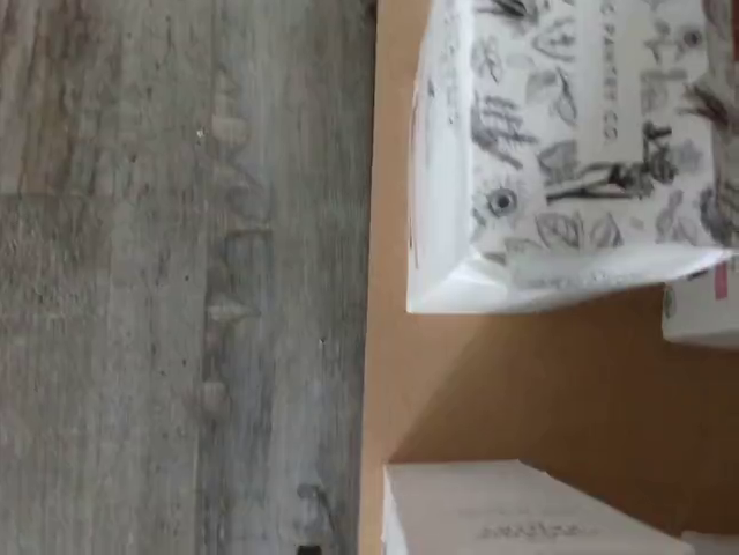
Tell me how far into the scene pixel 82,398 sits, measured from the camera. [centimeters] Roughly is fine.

40

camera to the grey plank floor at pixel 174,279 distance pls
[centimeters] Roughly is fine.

41

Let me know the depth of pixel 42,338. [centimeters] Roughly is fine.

40

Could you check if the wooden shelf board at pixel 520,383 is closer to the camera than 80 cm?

Yes.

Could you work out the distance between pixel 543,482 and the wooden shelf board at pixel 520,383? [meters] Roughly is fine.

0.09

